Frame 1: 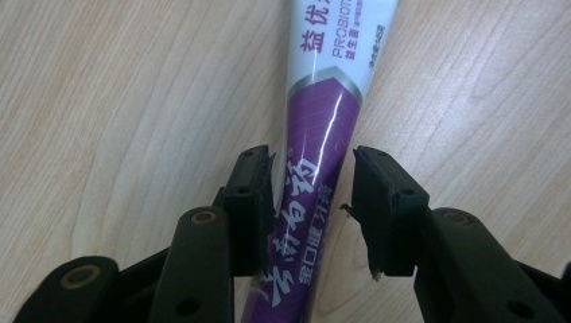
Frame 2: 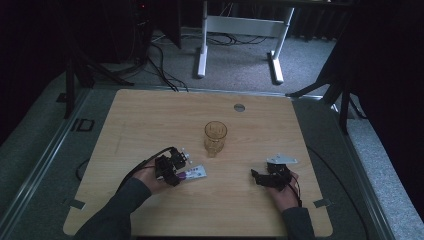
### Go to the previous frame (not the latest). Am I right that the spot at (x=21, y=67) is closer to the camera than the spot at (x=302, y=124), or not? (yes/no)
no

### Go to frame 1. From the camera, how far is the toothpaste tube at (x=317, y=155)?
10.1 cm

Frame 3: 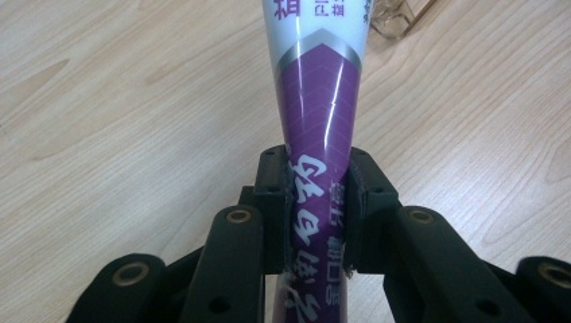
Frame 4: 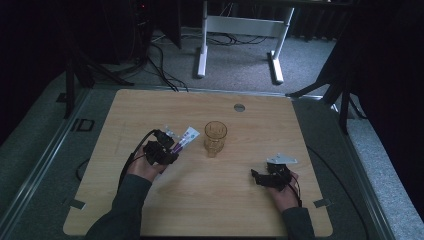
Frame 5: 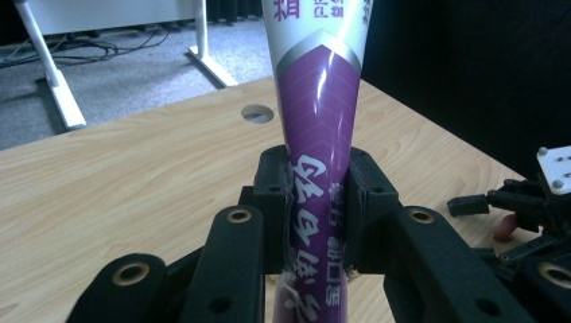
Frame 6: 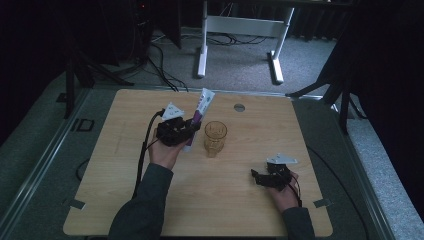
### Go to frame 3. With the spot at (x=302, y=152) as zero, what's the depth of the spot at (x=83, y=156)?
10.8 cm

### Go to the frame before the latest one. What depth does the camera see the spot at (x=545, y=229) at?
27.0 cm

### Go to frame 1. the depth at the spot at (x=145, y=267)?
6.6 cm

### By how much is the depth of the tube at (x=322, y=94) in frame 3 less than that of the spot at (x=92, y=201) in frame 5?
21.6 cm

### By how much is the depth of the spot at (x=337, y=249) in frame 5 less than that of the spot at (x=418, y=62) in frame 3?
11.6 cm

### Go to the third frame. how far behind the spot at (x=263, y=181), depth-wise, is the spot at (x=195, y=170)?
10.8 cm

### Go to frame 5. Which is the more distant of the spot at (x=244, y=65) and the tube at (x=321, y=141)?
the spot at (x=244, y=65)

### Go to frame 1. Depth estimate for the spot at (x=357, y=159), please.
9.6 cm

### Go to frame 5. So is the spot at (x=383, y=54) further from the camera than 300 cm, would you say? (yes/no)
no

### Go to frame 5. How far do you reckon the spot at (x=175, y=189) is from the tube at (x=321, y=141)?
27.7 cm

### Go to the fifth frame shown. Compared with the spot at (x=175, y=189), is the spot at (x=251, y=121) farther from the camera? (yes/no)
yes

